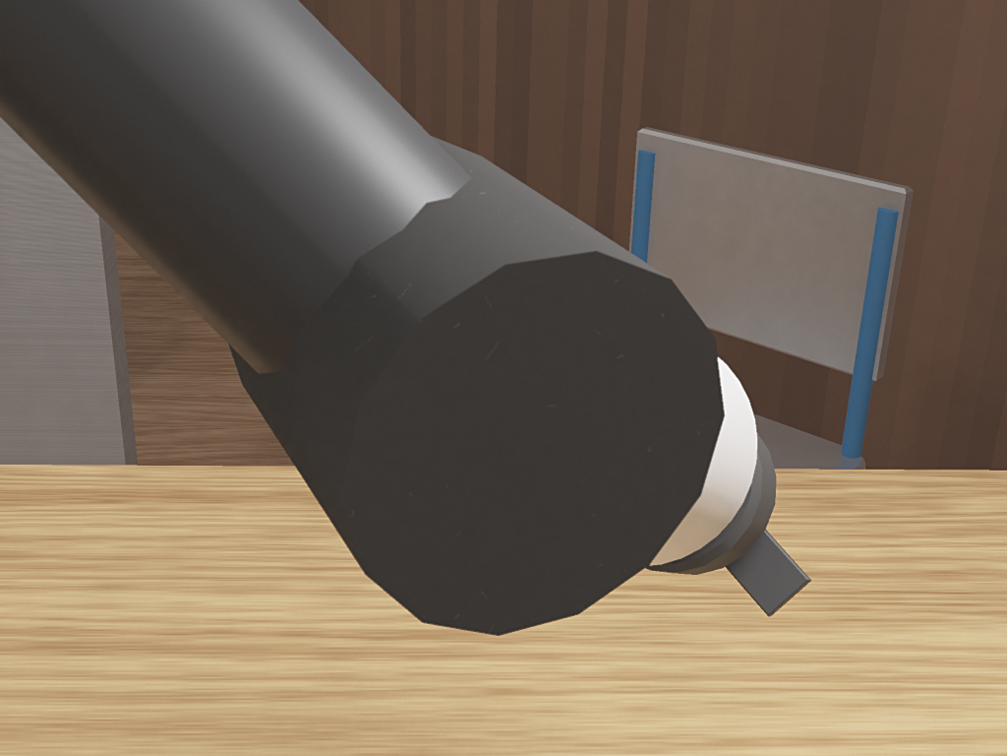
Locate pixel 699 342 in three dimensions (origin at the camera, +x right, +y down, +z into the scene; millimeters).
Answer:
(36, -7, 245)

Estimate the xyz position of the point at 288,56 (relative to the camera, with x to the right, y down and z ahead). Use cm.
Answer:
(-4.0, -5.9, 24.7)

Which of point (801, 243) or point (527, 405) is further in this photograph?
point (801, 243)

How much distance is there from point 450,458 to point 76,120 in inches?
3.67

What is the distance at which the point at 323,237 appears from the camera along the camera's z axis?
24.3cm

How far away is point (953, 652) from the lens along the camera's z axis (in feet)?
2.46

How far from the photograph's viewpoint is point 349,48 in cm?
339.7

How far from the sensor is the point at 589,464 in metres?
0.25

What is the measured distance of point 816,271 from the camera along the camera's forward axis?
1.83 meters

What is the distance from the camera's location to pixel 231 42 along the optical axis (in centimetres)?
24.3

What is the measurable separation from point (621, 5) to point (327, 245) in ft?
8.87

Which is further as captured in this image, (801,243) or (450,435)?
(801,243)

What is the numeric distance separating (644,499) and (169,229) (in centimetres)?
10.3

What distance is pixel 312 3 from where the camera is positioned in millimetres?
3434

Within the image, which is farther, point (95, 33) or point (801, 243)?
point (801, 243)

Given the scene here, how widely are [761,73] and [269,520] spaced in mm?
2038

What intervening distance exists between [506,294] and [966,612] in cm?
64.2

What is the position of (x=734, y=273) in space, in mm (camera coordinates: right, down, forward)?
(331, -150, 1922)

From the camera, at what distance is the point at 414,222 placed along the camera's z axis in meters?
0.24

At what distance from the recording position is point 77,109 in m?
0.24

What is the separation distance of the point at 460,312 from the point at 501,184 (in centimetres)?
5.0
